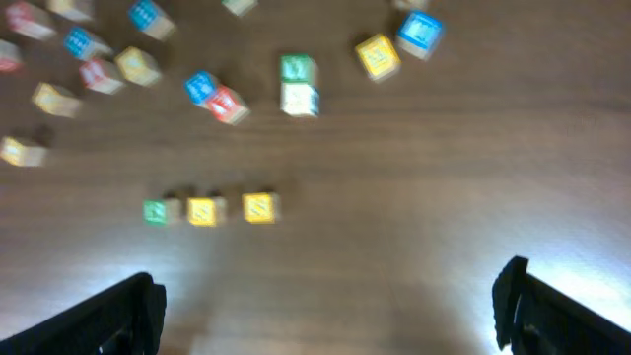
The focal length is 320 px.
Judging by eye, the point at [595, 58] is 0.322 metres from the camera.
Comparing the point at [40, 186] with the point at [213, 213], the object at greater depth is the point at [40, 186].
In this image, the depth of the point at [563, 260] is roughly 0.334 metres.
The point at [40, 186] lies at a distance from the point at [563, 260] of about 0.682 metres.
